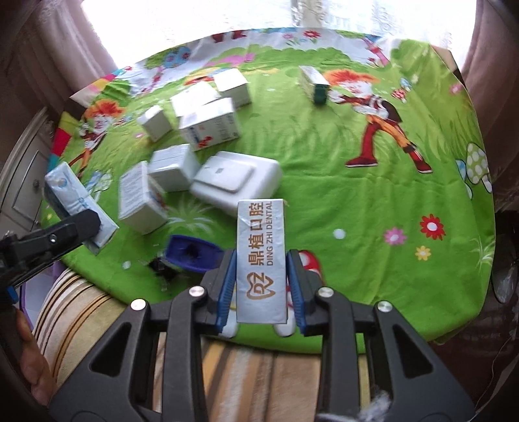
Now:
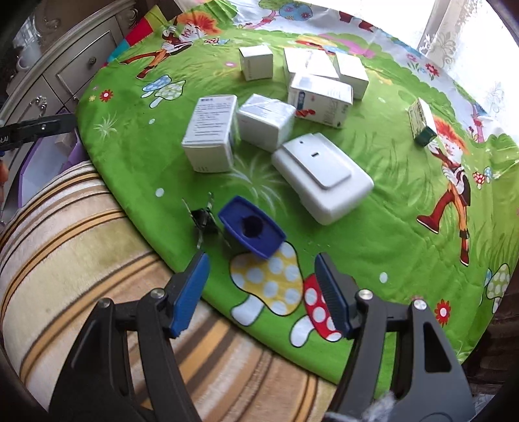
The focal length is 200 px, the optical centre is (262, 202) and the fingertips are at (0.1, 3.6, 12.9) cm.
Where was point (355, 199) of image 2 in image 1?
[267, 185]
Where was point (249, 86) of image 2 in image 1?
[158, 145]
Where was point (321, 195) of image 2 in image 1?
[234, 199]
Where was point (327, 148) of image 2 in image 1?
[229, 159]
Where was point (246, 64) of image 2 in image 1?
[147, 129]
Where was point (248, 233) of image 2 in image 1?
[191, 259]
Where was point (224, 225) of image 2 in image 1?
[175, 263]
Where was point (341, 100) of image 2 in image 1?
[222, 115]
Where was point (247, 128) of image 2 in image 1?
[163, 181]
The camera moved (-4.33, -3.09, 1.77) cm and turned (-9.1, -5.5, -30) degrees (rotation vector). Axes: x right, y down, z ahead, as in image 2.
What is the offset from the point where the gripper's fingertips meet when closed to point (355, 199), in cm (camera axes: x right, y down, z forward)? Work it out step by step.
Same point in image 1: (267, 185)
Lens distortion: too large to triangulate
Estimated depth ≈ 14.9 cm
Right of the camera ≈ 7.5 cm
Down from the camera ≈ -0.2 cm
Offset = (right, down, depth) − fingertips = (7.5, -0.2, 14.9) − (0.1, 3.6, 12.9) = (7.4, -3.8, 2.0) cm
Between the fingers? no
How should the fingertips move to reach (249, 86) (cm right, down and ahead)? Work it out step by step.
Same point in image 1: (158, 145)
Lens distortion: too large to triangulate
Estimated depth ≈ 24.2 cm
Right of the camera ≈ -1.8 cm
Down from the camera ≈ -15.9 cm
Offset = (right, down, depth) − fingertips = (-1.8, -15.9, 24.2) − (0.1, 3.6, 12.9) = (-1.9, -19.5, 11.3) cm
Between the fingers? no
